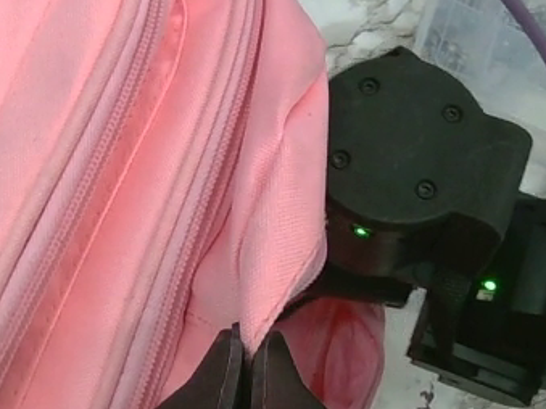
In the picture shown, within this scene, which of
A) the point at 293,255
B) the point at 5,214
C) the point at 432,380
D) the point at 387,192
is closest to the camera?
the point at 293,255

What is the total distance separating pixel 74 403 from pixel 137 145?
7.2 centimetres

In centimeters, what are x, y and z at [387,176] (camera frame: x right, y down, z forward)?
(3.4, -0.8, 19.0)

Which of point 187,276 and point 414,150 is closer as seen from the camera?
point 187,276

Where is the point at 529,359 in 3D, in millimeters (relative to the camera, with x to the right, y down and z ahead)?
(97, 58, 231)

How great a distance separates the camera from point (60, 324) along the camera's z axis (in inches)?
6.61

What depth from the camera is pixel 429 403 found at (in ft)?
1.33

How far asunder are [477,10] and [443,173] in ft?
1.10

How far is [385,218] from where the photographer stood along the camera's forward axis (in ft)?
0.61

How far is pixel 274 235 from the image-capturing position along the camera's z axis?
14.5cm

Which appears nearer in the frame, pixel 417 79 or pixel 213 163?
pixel 213 163

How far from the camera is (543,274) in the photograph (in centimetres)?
23.4

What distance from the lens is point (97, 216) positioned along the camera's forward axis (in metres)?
0.17

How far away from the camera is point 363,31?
1.542 ft

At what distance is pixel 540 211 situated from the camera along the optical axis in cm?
24.7

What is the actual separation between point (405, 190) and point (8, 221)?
0.363 ft

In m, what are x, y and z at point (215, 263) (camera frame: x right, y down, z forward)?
(-0.016, 0.016, 0.169)

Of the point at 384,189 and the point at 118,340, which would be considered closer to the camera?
the point at 118,340

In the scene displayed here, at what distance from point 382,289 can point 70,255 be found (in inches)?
5.37

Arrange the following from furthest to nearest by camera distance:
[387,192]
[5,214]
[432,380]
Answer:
1. [432,380]
2. [387,192]
3. [5,214]

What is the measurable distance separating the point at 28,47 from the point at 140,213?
0.06 meters

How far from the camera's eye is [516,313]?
9.20 inches

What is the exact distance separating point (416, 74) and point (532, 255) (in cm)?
8.9
